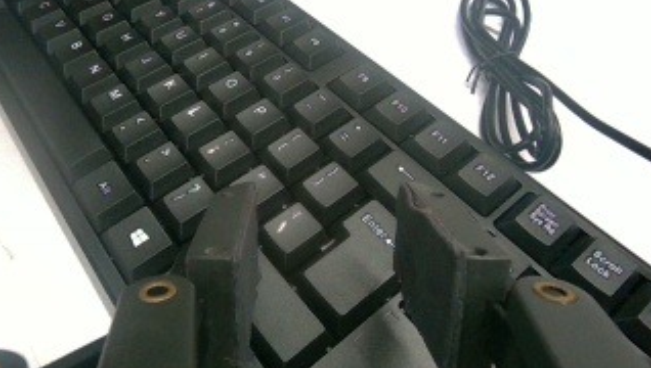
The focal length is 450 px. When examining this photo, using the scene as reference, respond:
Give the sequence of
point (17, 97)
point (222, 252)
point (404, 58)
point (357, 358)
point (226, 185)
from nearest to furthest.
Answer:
point (222, 252) → point (357, 358) → point (226, 185) → point (17, 97) → point (404, 58)

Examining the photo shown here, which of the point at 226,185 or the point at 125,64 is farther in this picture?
the point at 125,64

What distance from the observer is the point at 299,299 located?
0.398 feet

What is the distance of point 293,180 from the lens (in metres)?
0.146

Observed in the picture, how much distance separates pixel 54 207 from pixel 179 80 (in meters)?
0.066

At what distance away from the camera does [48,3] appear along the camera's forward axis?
19.6 cm

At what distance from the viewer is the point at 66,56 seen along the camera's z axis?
0.576ft

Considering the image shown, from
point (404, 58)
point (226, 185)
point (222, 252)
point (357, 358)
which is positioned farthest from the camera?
point (404, 58)

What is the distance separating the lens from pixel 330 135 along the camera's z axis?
0.502ft

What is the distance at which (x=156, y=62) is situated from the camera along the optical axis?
0.173m

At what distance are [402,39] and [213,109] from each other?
107mm

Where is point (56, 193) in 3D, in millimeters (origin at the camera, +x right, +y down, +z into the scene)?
(-92, 3, 144)

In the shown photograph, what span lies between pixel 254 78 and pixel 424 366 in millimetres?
119

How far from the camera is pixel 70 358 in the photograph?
0.061 meters

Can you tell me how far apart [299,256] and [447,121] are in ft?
0.243

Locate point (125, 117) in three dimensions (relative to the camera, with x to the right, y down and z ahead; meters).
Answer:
(-0.075, -0.025, 0.161)

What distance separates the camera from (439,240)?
7.9 cm

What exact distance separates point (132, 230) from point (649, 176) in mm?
190

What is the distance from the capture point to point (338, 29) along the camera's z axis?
0.740ft

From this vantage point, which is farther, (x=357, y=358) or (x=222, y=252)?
(x=357, y=358)

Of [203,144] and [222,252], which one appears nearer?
[222,252]

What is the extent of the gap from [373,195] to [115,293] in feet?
0.276

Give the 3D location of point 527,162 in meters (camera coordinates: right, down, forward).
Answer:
(0.073, -0.008, 0.169)
